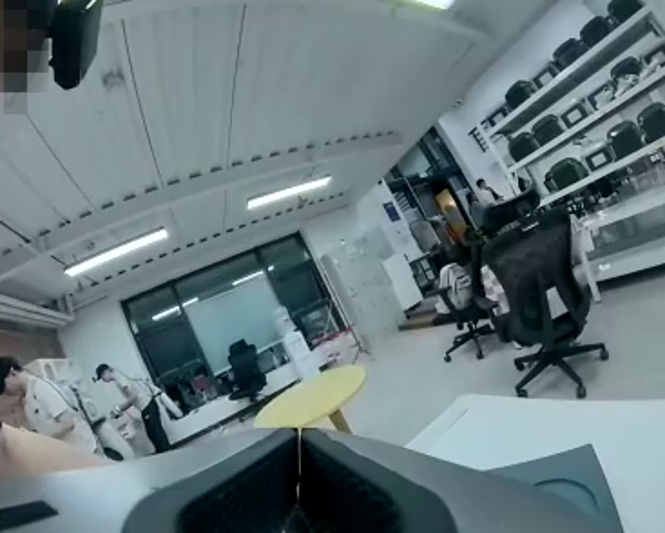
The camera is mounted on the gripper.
Say which is more distant from the camera: the point at (122, 345) or the point at (493, 405).
Answer:
point at (122, 345)
So how far is the point at (122, 345) from the point at (165, 222)? Answer in feet. Number only.
Answer:
7
The point at (345, 385) vs the point at (466, 162), which is nearer the lens?
Answer:
point at (345, 385)
